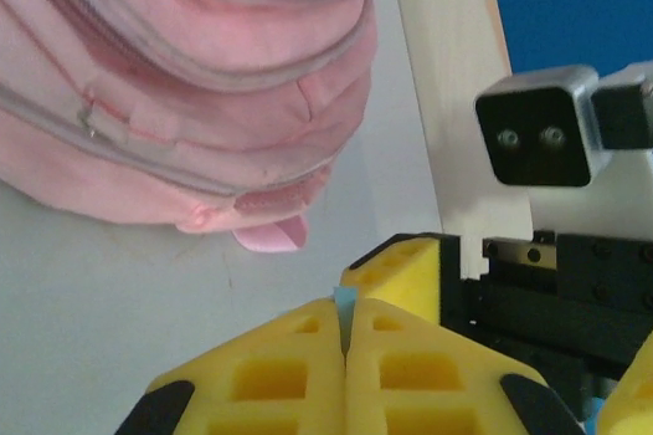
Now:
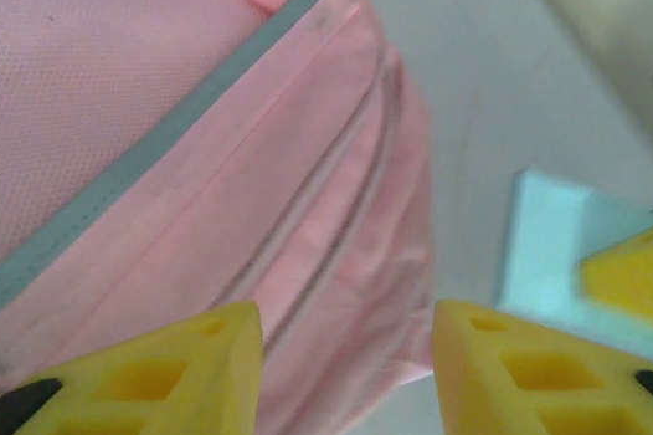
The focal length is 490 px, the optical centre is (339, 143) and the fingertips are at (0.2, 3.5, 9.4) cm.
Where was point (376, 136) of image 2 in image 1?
[362, 19]
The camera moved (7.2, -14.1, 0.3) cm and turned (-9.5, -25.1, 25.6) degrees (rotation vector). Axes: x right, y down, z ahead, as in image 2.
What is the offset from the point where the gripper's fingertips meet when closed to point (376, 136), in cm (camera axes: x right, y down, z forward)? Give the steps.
In image 1: (362, 19)
Lens distortion: small
Without the rotation = (362, 19) rotated by (9.5, 25.1, -25.6) degrees = (508, -138)
Shift in y = -138 - 136 = -274 px
Pixels from centre = -138 - 143 = -281 px
Depth = (focal length × move down - pixels from centre × move ahead) / shift = (490 × (-14.1) - (-281) × 0.3) / (-274) = (-6909 - (-84.3)) / (-274) = -6824.7 / (-274) = 24.9 cm
Right of the camera = (x - centre x) × depth / focal length = (376 - 339) × 24.9 / 490 = 1.9 cm
Down from the camera = (y - centre y) × depth / focal length = (136 - 143) × 24.9 / 490 = -0.4 cm
Offset = (right, down, depth) - fingertips = (1.9, -0.4, 24.9) - (0.2, 3.5, 9.4) = (1.7, -3.9, 15.5) cm
Between the fingers? no
